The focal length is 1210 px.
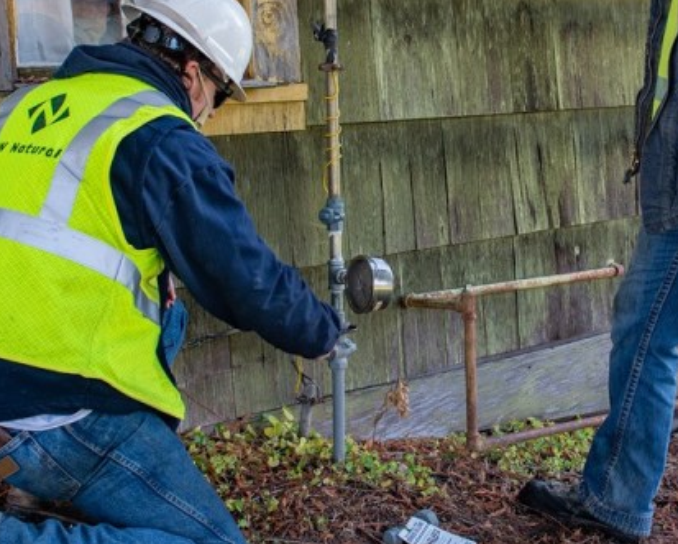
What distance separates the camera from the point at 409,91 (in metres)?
3.95

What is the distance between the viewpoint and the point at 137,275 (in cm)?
284

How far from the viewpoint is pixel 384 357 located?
409 centimetres

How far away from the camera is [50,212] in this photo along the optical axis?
8.98 feet

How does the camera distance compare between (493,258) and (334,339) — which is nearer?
(334,339)

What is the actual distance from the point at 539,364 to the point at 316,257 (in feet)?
3.53

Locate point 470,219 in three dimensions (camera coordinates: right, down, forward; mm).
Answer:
(456, -182, 4175)

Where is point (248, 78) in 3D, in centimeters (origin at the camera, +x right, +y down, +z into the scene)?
(-26, -57, 356)

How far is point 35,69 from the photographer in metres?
3.33

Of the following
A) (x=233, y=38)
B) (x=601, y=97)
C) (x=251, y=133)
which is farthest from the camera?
(x=601, y=97)

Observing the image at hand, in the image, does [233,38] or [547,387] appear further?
[547,387]

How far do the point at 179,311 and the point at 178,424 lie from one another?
0.33 m

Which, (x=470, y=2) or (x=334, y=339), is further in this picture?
(x=470, y=2)

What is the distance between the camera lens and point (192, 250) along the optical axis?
9.14 feet

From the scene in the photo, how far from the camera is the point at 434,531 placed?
3.34 meters

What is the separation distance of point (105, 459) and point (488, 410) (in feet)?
5.81

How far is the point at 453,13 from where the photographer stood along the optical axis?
4.02 meters

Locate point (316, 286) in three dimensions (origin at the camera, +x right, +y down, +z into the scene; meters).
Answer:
(-0.07, 0.05, 3.88)

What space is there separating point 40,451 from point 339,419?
105 cm

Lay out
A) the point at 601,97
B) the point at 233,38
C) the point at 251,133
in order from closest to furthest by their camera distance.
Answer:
the point at 233,38, the point at 251,133, the point at 601,97

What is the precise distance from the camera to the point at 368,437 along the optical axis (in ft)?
13.3

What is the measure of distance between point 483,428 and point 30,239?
2.09 metres

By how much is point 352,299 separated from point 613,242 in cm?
146
